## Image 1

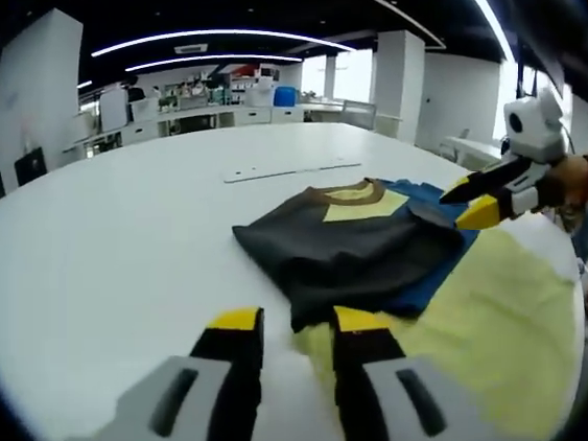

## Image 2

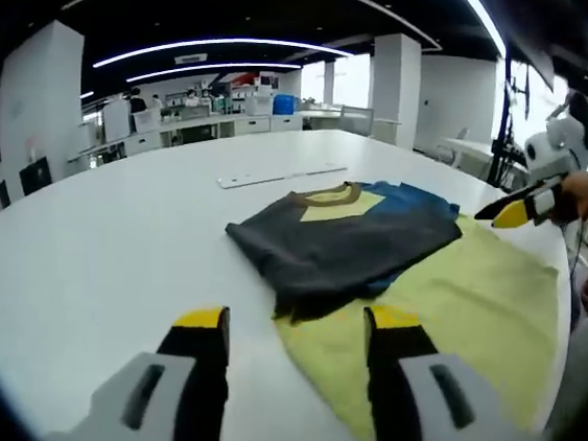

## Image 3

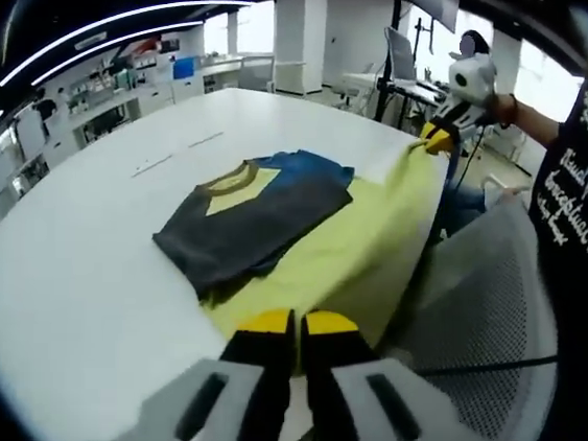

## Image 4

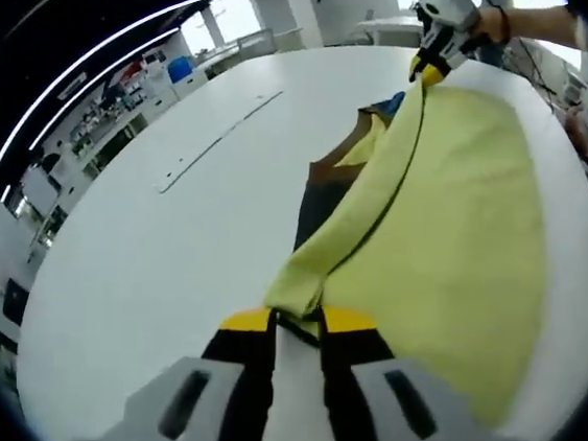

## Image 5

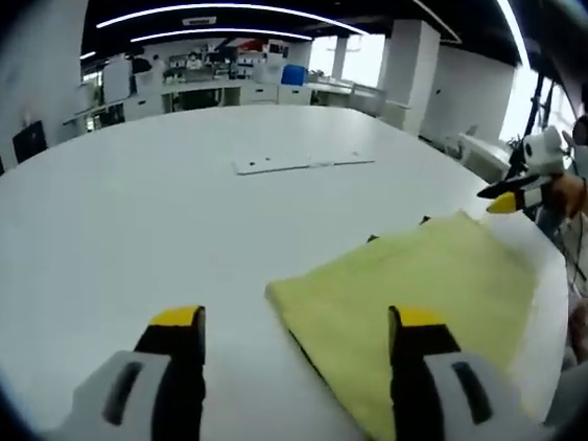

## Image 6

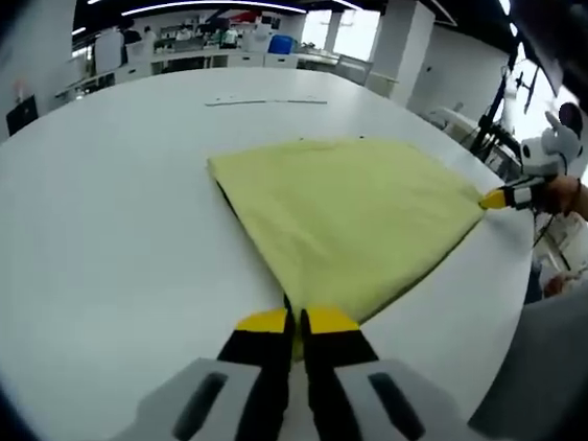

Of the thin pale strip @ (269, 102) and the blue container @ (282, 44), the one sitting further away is the blue container.
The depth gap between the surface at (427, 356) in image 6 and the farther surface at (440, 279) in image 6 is 0.05 metres.
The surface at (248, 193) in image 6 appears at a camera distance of 0.20 metres.
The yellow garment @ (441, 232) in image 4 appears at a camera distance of 0.13 metres.
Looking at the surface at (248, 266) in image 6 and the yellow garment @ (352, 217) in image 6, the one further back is the yellow garment @ (352, 217) in image 6.
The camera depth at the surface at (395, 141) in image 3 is 0.59 metres.
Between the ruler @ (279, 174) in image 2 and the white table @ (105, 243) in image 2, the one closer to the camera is the white table.
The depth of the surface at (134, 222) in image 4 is 0.26 metres.
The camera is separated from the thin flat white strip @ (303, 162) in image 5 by 0.39 metres.
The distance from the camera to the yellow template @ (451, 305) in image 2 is 0.16 metres.
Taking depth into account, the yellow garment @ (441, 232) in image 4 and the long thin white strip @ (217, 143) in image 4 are 0.32 metres apart.
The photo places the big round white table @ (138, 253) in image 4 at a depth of 0.22 metres.
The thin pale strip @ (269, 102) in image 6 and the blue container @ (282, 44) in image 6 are 2.32 metres apart.
